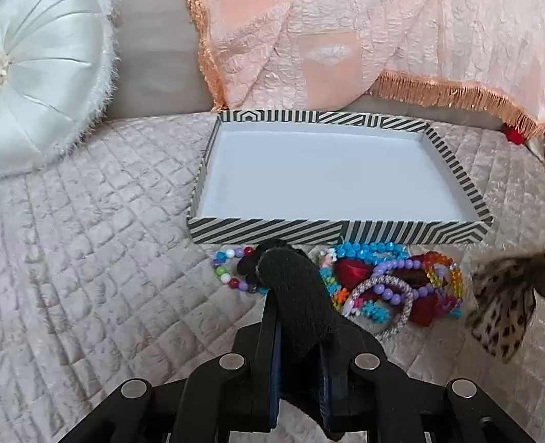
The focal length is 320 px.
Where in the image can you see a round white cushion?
(33, 74)

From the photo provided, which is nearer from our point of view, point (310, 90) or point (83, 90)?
point (83, 90)

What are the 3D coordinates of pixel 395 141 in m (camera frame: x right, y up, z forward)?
(0.193, 0.128, 0.465)

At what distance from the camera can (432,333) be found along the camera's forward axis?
24.0cm

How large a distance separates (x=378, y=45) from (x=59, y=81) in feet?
1.673

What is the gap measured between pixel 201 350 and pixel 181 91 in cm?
48.3

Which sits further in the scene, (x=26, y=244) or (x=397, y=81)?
(x=397, y=81)

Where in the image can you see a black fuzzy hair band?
(293,297)

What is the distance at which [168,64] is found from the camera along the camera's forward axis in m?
0.514

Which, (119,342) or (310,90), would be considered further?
(310,90)

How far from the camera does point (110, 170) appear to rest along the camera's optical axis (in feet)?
1.358

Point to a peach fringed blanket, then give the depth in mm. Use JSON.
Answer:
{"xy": [376, 3], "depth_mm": 420}

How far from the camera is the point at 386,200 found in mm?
365

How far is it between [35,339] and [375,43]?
599mm

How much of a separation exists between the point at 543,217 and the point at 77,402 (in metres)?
0.612

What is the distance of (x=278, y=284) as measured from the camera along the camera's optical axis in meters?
0.105

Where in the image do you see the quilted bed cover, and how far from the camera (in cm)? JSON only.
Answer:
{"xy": [42, 300], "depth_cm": 25.3}

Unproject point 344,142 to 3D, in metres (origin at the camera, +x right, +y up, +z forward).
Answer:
(0.105, 0.117, 0.453)

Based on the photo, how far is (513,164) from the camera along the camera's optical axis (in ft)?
1.484

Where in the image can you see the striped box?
(455, 157)

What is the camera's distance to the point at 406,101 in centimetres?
51.0

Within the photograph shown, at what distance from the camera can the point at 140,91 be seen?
544 millimetres
